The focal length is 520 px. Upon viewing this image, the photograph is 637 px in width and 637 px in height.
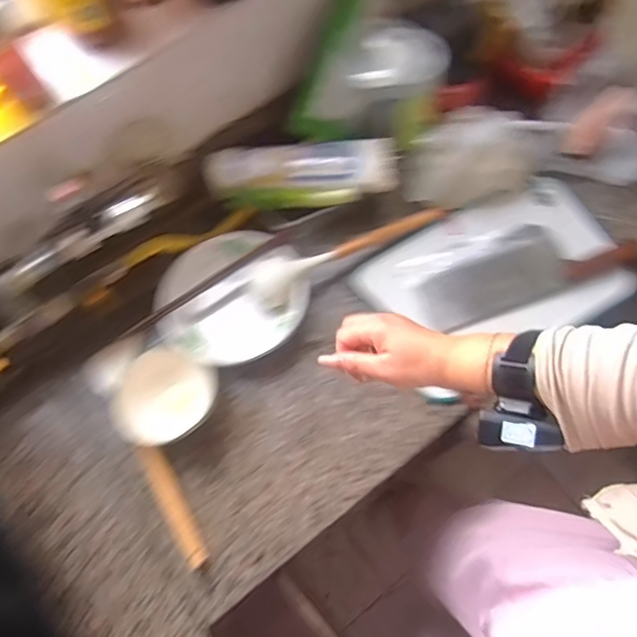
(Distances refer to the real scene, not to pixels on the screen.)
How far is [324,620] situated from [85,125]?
44.16 inches

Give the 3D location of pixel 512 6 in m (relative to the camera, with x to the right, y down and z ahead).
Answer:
(0.276, -0.443, 0.718)

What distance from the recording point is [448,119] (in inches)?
28.63

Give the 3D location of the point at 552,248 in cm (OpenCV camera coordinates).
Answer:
(33.4, -10.0, 71.8)

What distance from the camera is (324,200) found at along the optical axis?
715 mm

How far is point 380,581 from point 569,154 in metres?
1.071

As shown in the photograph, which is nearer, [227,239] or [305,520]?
[305,520]

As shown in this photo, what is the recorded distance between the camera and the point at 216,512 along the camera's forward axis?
0.648 meters

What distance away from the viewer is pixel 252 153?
2.323 ft

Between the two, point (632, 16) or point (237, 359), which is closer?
point (237, 359)

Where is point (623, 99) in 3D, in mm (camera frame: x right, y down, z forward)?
(451, -323, 737)

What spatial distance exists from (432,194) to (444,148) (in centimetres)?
6.8

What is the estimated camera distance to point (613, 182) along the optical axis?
736 mm

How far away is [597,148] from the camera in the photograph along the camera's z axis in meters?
0.728

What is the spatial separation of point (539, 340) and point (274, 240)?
1.357 feet

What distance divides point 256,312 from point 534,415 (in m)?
0.399

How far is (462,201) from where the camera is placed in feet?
2.443

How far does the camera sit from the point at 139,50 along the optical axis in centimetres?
60.8

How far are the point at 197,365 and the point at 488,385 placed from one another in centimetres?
37.9

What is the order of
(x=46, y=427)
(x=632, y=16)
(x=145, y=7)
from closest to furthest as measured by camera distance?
(x=145, y=7)
(x=46, y=427)
(x=632, y=16)

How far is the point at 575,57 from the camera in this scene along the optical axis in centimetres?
73.7

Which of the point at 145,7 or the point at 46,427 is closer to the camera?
the point at 145,7

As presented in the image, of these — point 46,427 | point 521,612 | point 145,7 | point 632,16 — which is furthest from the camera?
point 632,16
